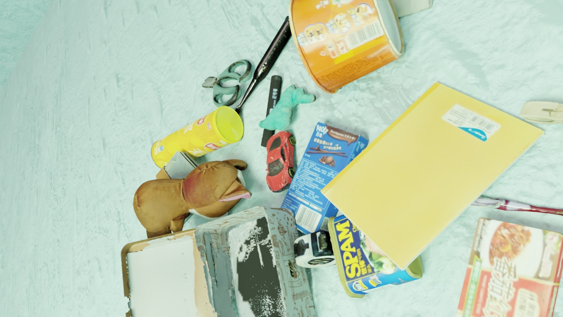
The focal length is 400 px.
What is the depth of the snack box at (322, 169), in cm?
58.7
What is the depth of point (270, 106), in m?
0.700
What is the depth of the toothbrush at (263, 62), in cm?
75.7
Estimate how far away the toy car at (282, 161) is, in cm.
64.6
